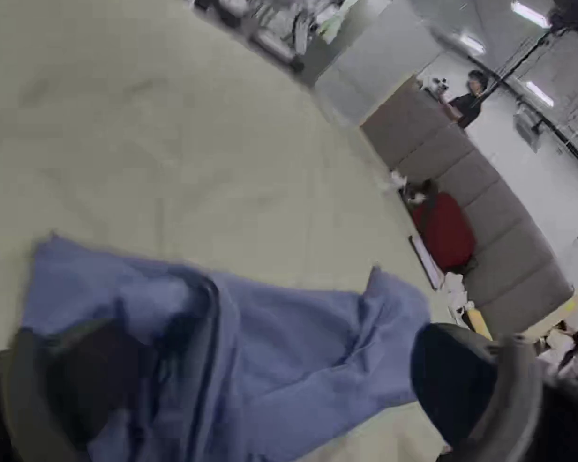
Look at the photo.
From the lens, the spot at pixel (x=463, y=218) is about 75 cm away.
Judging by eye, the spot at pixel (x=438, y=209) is 79 cm from the camera.
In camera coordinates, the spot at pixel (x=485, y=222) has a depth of 76 cm.
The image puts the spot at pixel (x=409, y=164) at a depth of 101 cm.
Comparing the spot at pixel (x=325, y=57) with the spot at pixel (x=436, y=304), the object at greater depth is the spot at pixel (x=325, y=57).
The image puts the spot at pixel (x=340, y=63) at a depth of 270 cm.
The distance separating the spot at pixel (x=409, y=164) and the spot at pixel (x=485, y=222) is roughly 39 cm.
